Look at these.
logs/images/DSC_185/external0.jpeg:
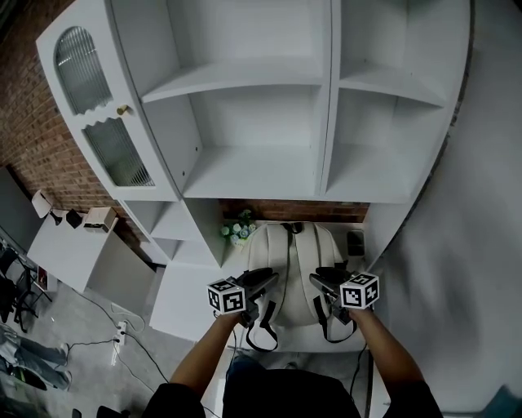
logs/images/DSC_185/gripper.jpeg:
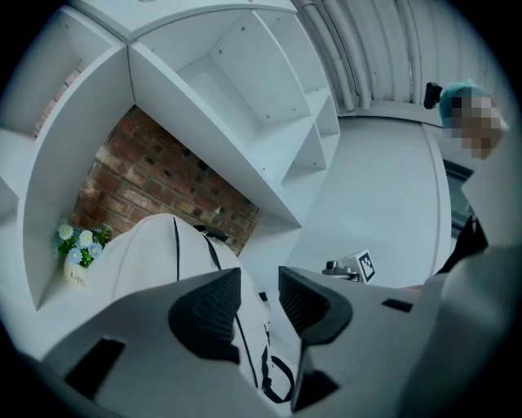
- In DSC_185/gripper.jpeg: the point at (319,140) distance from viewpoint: 43.4 cm
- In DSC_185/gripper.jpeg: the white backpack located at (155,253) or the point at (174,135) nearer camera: the white backpack located at (155,253)
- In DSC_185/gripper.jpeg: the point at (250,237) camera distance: 64.4 cm
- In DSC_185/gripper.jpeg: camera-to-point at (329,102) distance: 47.1 cm
